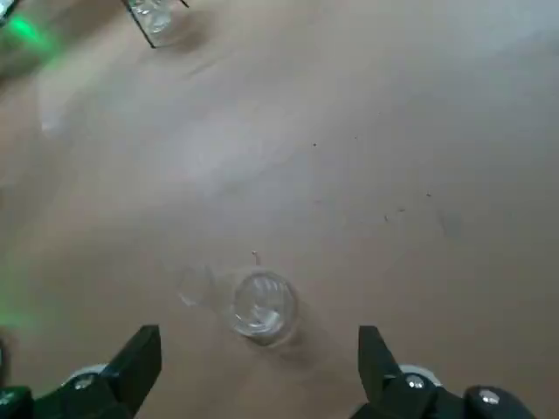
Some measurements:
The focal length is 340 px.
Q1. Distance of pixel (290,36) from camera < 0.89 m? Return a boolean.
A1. True

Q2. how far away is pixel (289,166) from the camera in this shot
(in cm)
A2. 47.4 cm.

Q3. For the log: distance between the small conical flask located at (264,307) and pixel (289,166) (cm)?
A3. 19.4 cm.

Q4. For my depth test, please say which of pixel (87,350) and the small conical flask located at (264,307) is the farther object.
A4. Pixel (87,350).

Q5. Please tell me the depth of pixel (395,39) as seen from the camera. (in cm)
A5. 48.9 cm.

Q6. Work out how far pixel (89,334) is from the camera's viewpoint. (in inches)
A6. 19.2 in.

